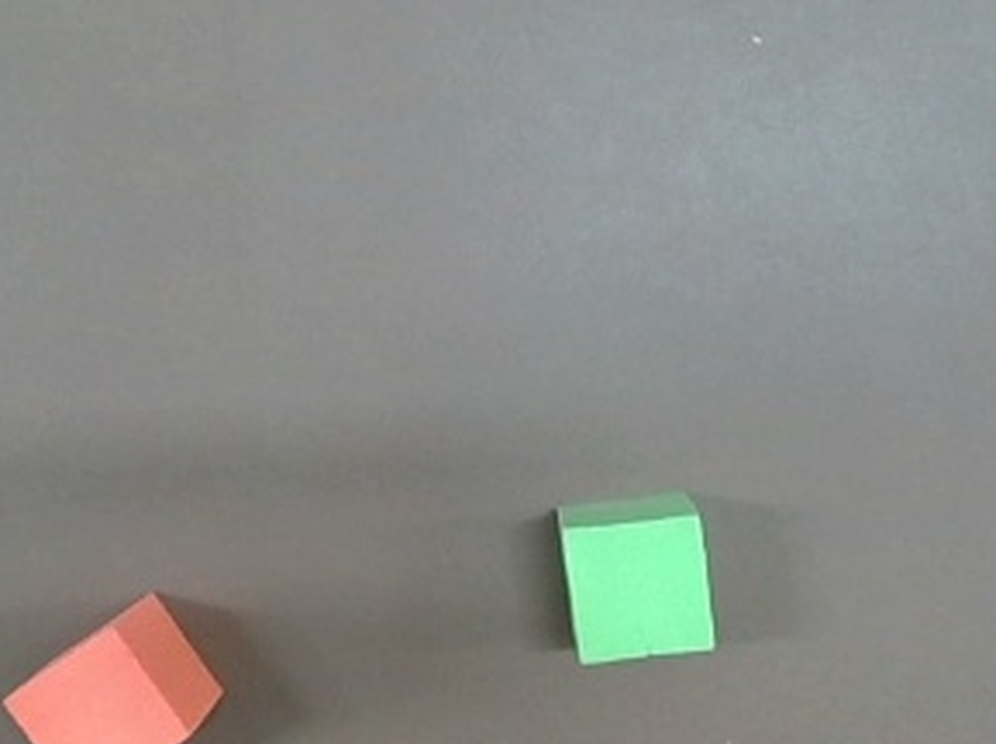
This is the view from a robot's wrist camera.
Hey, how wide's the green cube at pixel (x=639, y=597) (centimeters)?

5.7 cm

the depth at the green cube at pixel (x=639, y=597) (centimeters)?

56.4 cm

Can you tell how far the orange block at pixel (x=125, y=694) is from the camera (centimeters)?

57.8 cm

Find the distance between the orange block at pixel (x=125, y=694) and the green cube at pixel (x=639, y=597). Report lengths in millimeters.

227 mm

